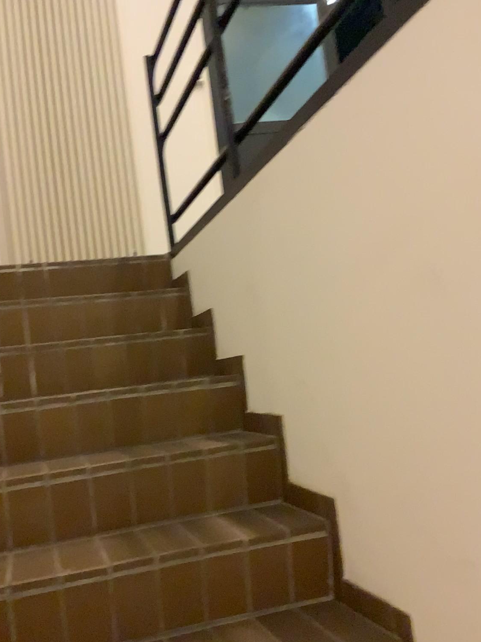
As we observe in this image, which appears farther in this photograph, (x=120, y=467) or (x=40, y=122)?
(x=40, y=122)

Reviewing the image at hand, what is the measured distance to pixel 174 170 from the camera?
401 cm

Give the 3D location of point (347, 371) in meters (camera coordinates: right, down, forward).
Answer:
(0.24, 0.11, 1.53)

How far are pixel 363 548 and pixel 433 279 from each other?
67cm

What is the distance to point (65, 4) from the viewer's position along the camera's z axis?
13.6 feet

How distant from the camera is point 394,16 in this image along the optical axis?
1270 millimetres

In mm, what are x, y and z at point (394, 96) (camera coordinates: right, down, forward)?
(281, -407, 1257)

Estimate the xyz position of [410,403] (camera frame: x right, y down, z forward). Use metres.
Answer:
(0.32, 0.16, 1.28)

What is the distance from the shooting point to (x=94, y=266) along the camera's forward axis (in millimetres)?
2899

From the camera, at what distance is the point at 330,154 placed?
1511 mm

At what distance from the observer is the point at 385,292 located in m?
1.35

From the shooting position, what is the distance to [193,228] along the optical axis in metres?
2.77

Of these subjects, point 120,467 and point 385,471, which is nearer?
point 385,471

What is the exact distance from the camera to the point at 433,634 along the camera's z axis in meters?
1.27

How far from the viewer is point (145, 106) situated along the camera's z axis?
4136mm

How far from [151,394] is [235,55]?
3.24 m

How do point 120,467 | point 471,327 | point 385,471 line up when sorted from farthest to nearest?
point 120,467, point 385,471, point 471,327

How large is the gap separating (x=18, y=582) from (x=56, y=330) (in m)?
1.20

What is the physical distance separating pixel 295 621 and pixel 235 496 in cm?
44

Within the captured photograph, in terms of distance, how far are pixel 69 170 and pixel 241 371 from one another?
237cm

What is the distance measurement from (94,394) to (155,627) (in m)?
0.78

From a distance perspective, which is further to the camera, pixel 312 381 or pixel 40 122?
pixel 40 122

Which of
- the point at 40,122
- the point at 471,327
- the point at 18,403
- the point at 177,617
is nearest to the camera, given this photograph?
the point at 471,327
